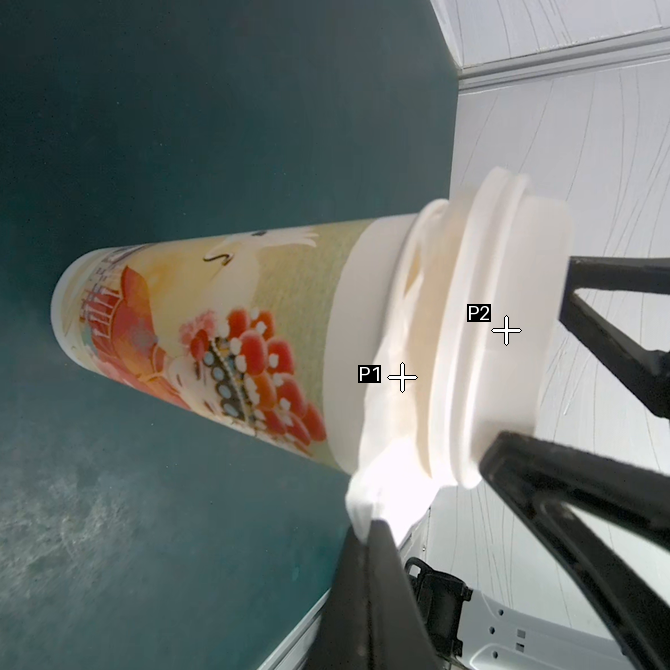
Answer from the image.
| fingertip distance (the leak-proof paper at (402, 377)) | 44 mm |
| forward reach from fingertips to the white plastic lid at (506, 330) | 10 mm |
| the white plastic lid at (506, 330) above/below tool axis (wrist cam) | up: 52 mm |
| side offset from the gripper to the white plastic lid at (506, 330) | right: 29 mm |
